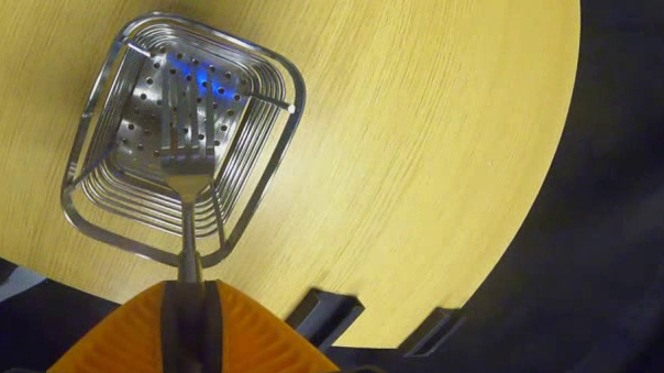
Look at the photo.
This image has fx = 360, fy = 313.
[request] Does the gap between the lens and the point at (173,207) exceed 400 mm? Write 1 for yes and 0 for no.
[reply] 0
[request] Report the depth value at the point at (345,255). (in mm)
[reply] 296 mm
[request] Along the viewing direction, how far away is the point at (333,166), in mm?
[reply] 263 mm
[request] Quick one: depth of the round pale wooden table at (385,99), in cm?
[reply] 26.2 cm
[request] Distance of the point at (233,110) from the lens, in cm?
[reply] 20.9 cm
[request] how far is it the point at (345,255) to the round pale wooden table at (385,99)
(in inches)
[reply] 5.6 in
